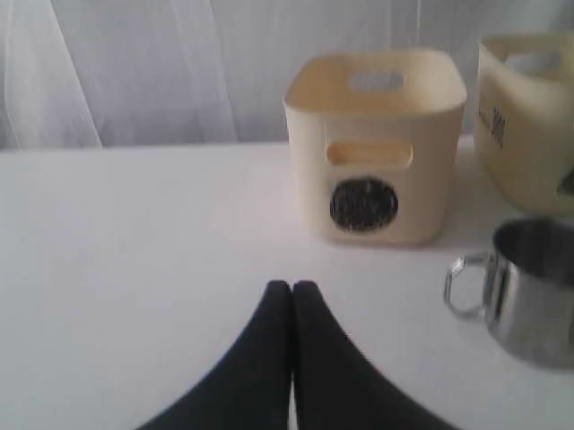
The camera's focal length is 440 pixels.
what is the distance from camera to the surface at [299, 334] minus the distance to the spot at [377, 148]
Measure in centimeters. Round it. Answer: -34
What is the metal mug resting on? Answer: The table
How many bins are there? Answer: Two bins
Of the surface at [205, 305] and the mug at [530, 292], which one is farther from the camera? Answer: surface at [205, 305]
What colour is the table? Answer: The table is white.
